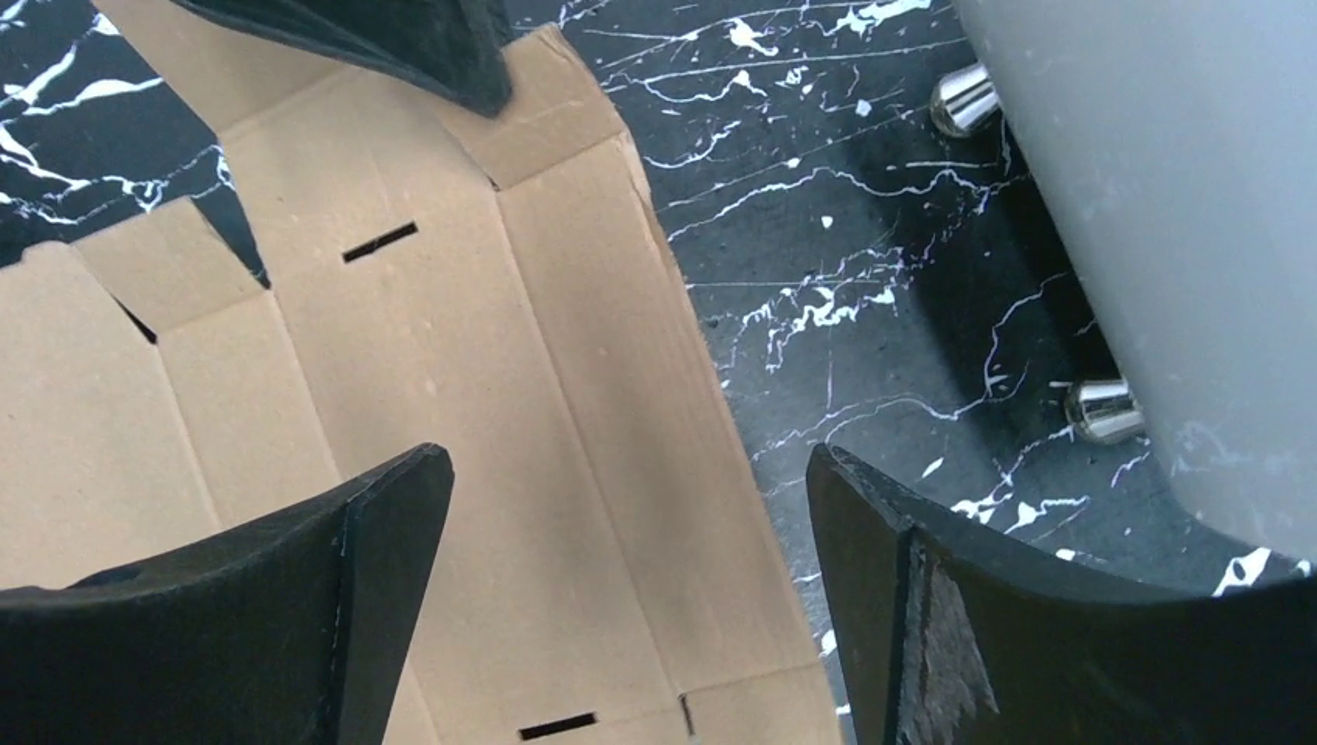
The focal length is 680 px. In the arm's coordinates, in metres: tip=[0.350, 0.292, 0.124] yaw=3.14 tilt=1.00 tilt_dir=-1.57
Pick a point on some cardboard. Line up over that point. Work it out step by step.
Cardboard: pixel (486, 334)
Spot straight below the gripper: (634, 461)
Error right in the picture ≈ -0.048 m
Error up in the picture ≈ 0.042 m
Picture right, in the arm's axes = (cos(yaw), sin(yaw)) = (cos(3.14), sin(3.14)) = (-1.000, 0.002)
Picture up, in the arm's axes = (-sin(yaw), cos(yaw)) = (-0.002, -1.000)
Move = error right * picture right + error up * picture up = -0.048 * (-1.000, 0.002) + 0.042 * (-0.002, -1.000) = (0.048, -0.042) m
Target = tip + move = (0.350, 0.292) + (0.048, -0.042) = (0.398, 0.250) m
Distance to move = sqrt(0.048^2 + (-0.042)^2) = 0.064 m
Lined up before moving (within 0.02 m)? 0.064 >= 0.02, so no
